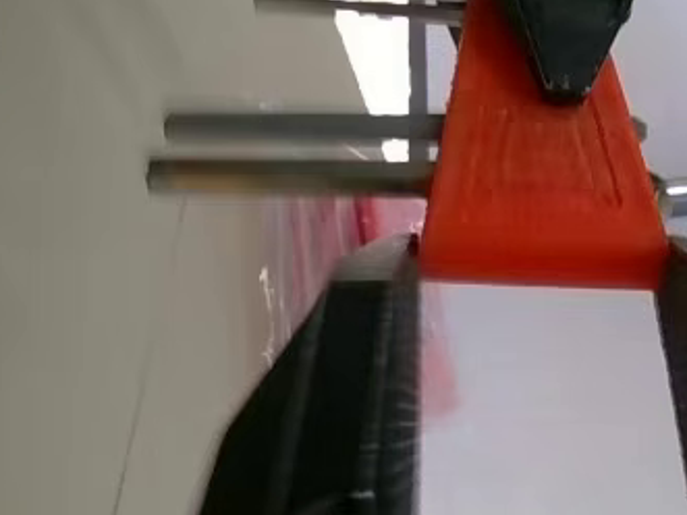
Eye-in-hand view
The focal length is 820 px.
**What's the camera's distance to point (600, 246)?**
roughly 9.2 centimeters

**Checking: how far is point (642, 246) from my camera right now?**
roughly 9.2 centimeters

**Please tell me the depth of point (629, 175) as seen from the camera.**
roughly 9.8 centimeters

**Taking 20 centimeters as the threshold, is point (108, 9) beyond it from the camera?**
yes

